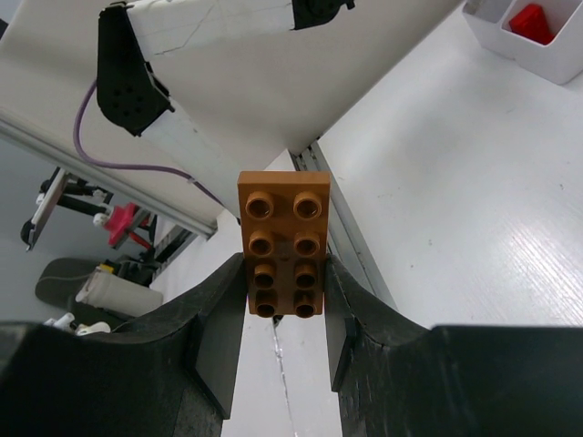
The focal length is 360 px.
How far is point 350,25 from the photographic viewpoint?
27.76 inches

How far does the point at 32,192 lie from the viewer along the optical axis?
6.950 feet

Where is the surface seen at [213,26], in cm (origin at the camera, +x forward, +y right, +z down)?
(39.7, -9.6, -21.2)

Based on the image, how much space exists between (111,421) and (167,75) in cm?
73.8

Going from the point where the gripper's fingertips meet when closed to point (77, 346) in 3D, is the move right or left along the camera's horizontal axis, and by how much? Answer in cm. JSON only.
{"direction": "left", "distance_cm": 2.0}

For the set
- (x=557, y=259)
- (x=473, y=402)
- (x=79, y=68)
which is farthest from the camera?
(x=79, y=68)

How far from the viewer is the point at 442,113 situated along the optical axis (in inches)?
22.58

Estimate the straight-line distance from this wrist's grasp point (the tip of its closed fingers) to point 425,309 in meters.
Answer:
0.351

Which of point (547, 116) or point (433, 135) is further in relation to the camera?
point (433, 135)

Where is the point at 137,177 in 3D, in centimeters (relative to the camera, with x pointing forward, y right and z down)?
(81.0, -36.9, -8.6)

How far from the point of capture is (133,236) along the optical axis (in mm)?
1115

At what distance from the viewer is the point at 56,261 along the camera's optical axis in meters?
2.432

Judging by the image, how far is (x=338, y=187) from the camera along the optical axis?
0.675 metres

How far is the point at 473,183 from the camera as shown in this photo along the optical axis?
477 millimetres

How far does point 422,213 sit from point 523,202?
0.425 ft

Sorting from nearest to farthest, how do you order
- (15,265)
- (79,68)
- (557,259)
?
(557,259), (79,68), (15,265)

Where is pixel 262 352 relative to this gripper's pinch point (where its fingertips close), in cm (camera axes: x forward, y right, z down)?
(46.2, -5.7, 21.6)

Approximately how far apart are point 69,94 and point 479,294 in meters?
0.765

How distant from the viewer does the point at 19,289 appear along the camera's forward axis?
2329mm

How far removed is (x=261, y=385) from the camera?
1.890ft

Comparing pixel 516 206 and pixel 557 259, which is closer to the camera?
pixel 557 259

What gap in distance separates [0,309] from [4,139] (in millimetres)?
2176

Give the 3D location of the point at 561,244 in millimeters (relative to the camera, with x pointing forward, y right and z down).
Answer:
(371, 275, 30)

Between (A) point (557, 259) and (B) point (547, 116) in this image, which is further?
(B) point (547, 116)

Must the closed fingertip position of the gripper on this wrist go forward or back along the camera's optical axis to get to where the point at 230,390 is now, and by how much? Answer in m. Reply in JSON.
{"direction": "back", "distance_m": 0.036}

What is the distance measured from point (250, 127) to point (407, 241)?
0.458m

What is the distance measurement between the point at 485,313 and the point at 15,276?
2841 millimetres
